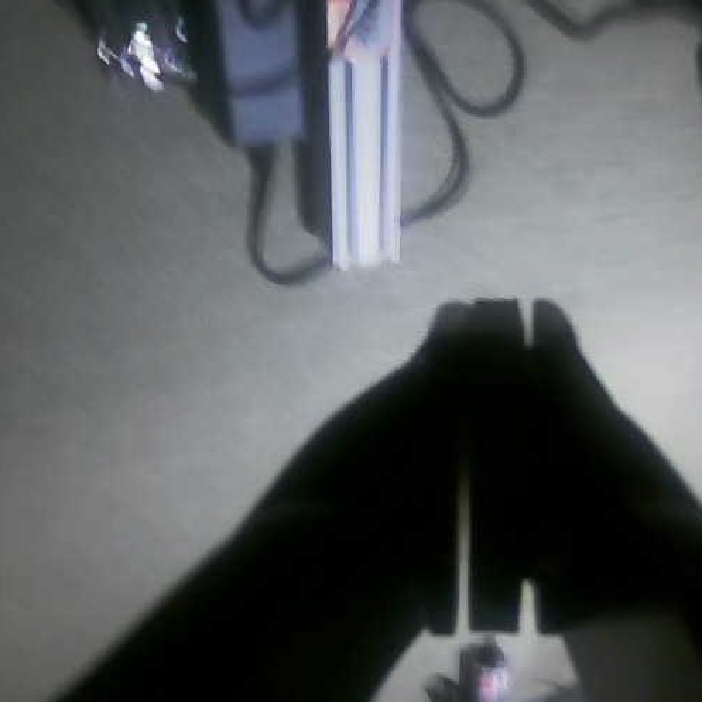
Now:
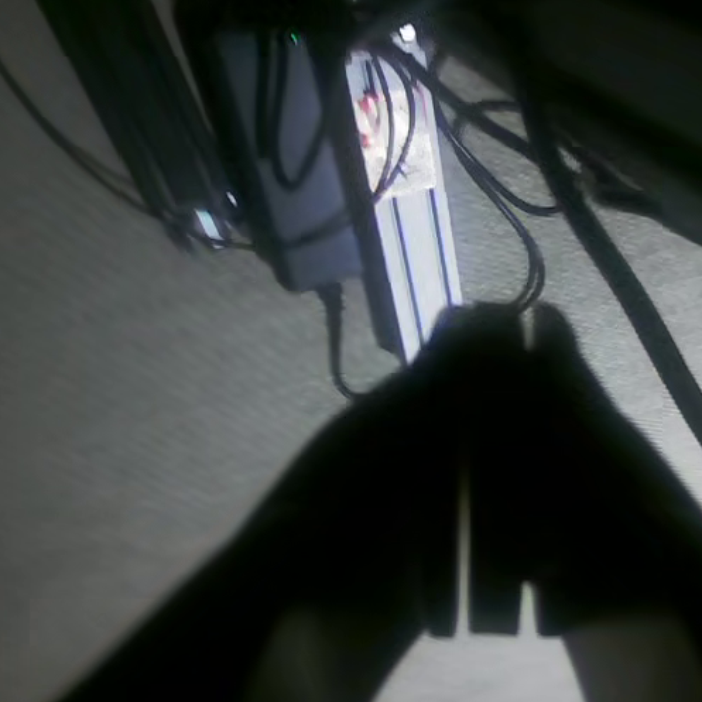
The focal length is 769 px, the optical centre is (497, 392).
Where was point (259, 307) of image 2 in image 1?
[185, 160]
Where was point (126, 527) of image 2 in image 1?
[3, 392]
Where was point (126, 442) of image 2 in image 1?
[18, 294]
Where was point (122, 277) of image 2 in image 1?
[42, 103]
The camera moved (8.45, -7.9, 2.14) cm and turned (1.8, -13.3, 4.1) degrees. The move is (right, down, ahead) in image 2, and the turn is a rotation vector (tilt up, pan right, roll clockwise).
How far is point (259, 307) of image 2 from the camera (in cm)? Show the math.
Same point in image 1: (185, 160)
Lens distortion: small
Corrected for the turn = (185, 160) rotated by (-1.8, 13.3, -4.1) degrees = (366, 215)
Parallax in x = 366 − 259 = 107 px
Pixels from centre = 366 − 497 = -131 px
Depth = (focal length × move right − pixels from centre × move ahead) ÷ parallax = (769 × 8.45 − (-131) × 2.14) ÷ 107 = (6498.05 − (-280.34)) ÷ 107 = 6778.39 ÷ 107 = 63.3 cm
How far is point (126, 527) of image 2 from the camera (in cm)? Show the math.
Same point in image 1: (3, 392)
Lens distortion: small
Corrected for the turn = (3, 392) rotated by (-1.8, 13.3, -4.1) degrees = (227, 441)
Parallax in x = 227 − 126 = 101 px
Pixels from centre = 227 − 497 = -270 px
Depth = (focal length × move right − pixels from centre × move ahead) ÷ parallax = (769 × 8.45 − (-270) × 2.14) ÷ 101 = (6498.05 − (-577.8)) ÷ 101 = 7075.85 ÷ 101 = 70.1 cm
